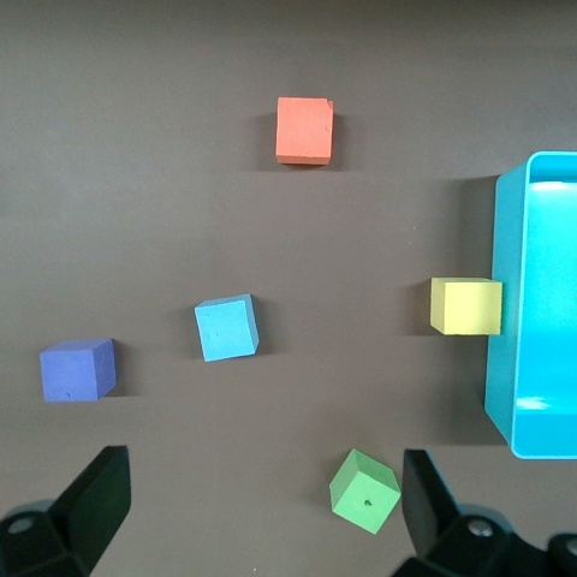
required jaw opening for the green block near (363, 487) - 8 cm
